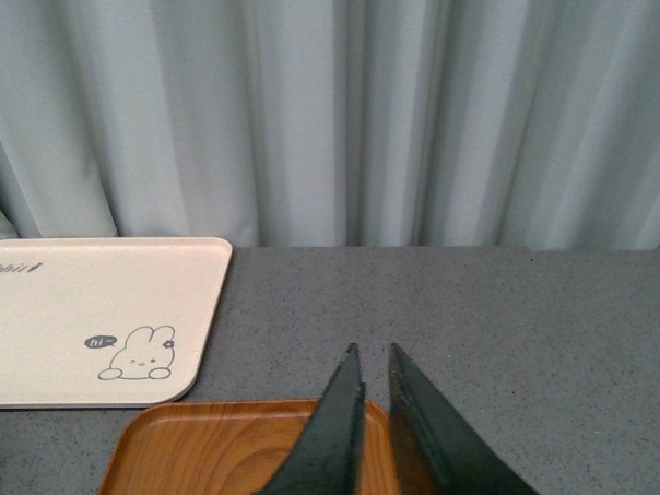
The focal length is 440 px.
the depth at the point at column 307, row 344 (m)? 0.447 meters
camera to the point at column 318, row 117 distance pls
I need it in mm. 513 millimeters
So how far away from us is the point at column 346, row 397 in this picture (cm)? 7.9 centimeters
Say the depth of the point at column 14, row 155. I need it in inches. 20.0 inches
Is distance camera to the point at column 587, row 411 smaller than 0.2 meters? No
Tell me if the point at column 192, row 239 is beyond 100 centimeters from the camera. No
